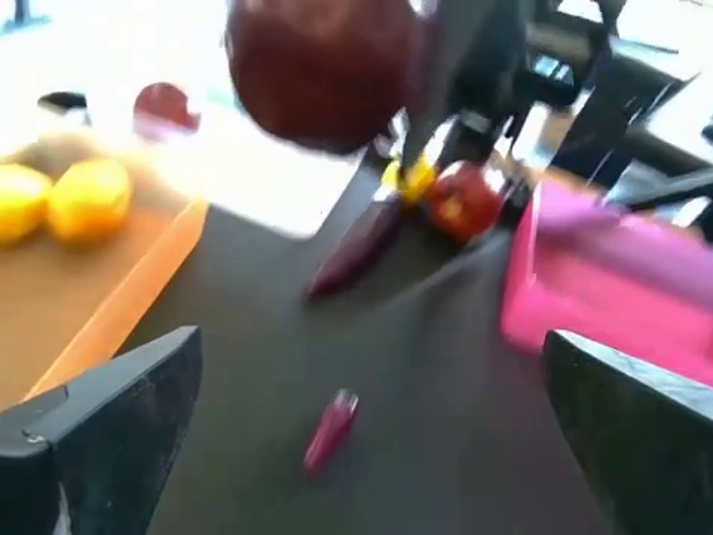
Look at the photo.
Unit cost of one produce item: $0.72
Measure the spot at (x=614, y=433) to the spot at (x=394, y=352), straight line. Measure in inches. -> 12.2 in
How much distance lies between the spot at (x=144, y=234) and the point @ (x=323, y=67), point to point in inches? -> 12.3 in
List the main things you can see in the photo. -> There are an orange tray with round yellow-orange objects, a pink bin, long purple objects, round red objects, a white sheet-like item and dark gripper jaws on a dark surface.
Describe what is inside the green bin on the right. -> The bin on the right is pink, not green.
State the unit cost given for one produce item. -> $0.72
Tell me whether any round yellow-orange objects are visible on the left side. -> Yes, there are round yellow-orange objects on the left.
